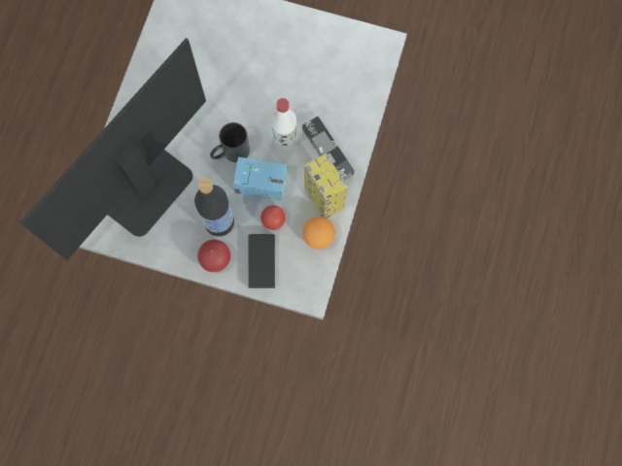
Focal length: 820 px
Query: Give the 3D distance separating the monitor at pixel <125, 163> and the box at pixel <328, 146>. In m, please.
Result: They're about 0.53 m apart.
Query: From the camera, how far is the box at pixel <328, 146>? In m, please.
Result: The camera is 2.08 m from the box at pixel <328, 146>.
Query: how far away is the monitor at pixel <125, 163> from the camera in this shot
In m, please.
Result: Depth: 1.81 m.
Query: Please identify which of the point at <120, 274> and the point at <272, 226> is nearest the camera.
Result: The point at <272, 226> is closer to the camera.
